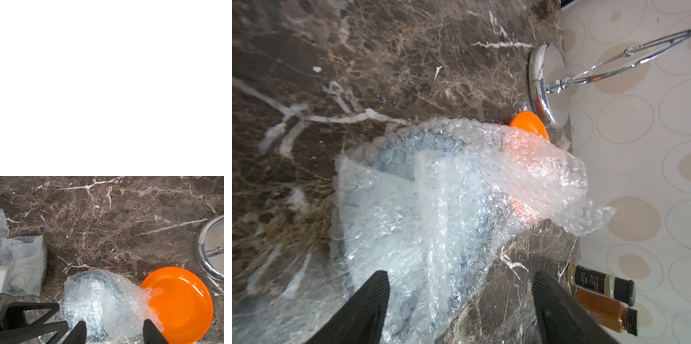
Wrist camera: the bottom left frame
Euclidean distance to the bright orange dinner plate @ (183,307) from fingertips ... 8.8 inches
